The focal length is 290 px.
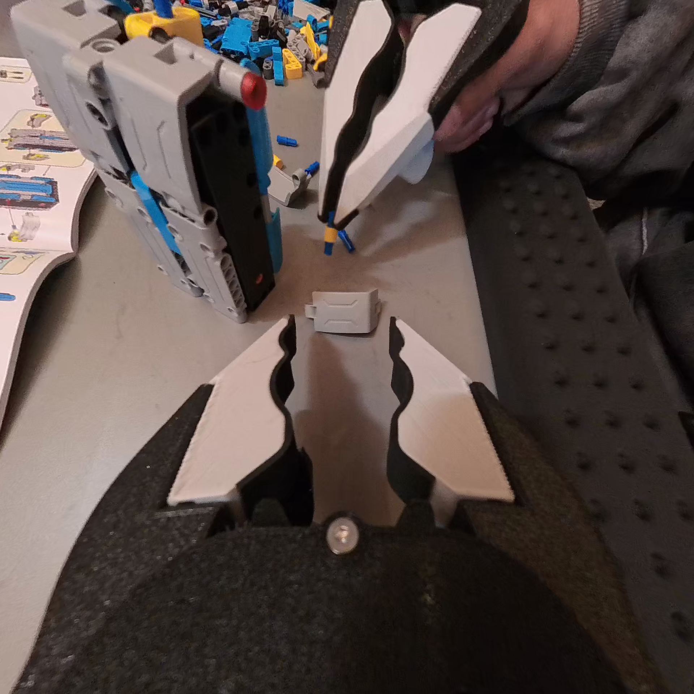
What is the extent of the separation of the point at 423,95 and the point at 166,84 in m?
0.106

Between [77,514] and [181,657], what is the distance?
137mm

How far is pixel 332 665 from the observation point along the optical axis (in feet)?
0.126

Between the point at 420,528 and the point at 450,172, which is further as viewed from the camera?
the point at 450,172

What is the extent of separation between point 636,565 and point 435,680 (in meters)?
0.159

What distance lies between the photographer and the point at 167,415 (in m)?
0.149

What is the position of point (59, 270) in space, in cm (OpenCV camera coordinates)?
(-17.0, -4.5, 17.2)

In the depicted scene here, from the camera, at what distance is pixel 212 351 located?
0.165 metres

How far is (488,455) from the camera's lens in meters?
0.070

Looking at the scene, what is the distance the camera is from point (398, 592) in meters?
0.045

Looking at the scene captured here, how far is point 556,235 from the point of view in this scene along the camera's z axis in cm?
20.6

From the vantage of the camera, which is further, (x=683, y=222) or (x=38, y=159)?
(x=683, y=222)

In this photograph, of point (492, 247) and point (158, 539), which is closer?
point (158, 539)

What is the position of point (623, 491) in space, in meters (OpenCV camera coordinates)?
(0.134, 0.070, 0.142)

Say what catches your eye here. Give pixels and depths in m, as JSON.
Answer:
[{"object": "bench", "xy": [112, 375], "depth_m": 0.153}, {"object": "loose blue pin", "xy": [346, 240], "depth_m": 0.201}, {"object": "grey-blue block assembly", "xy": [169, 161], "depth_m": 0.088}, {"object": "open instruction booklet", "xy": [26, 180], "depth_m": 0.179}]

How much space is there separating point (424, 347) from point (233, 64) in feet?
0.336

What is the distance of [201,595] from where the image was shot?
4.4cm

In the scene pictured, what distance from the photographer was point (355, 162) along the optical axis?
0.470 ft
